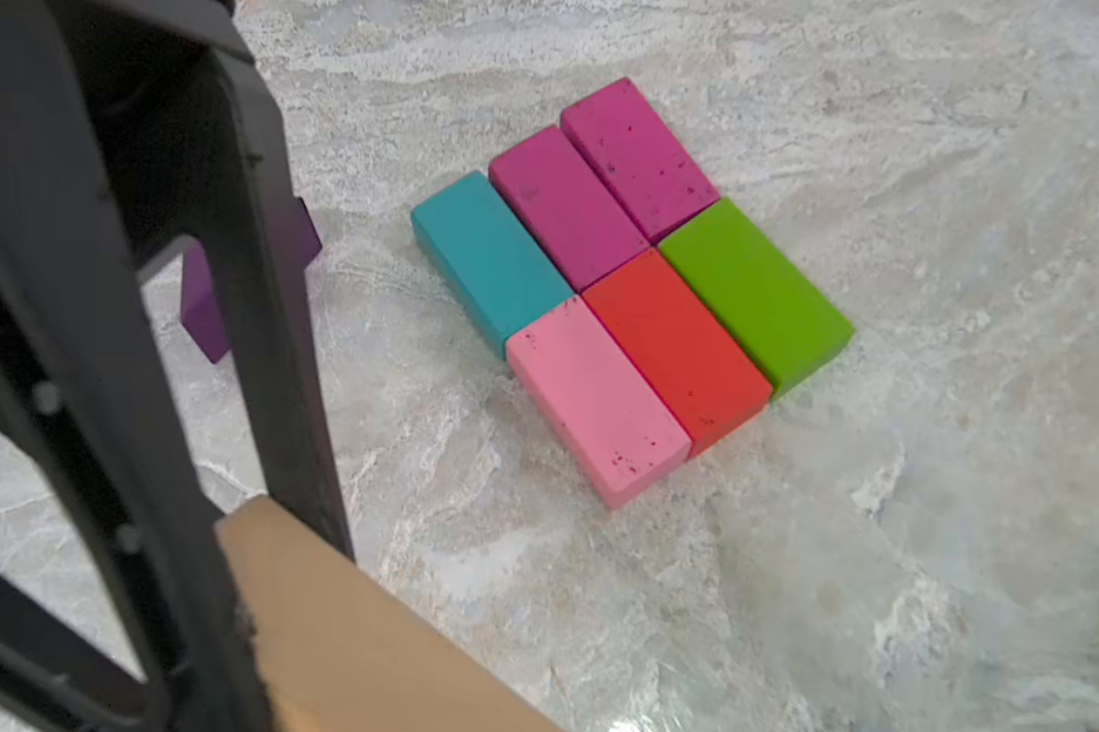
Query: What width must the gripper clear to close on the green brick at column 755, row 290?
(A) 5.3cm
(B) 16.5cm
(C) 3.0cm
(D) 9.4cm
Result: C
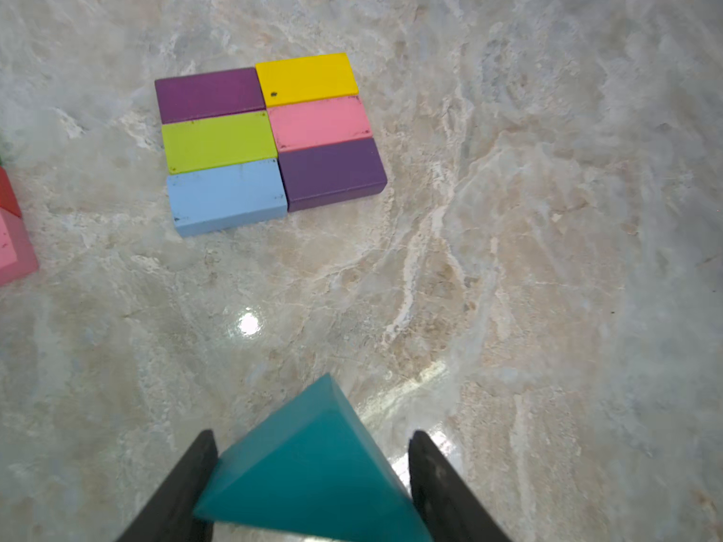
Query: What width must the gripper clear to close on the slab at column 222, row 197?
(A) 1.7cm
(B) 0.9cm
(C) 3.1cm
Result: C
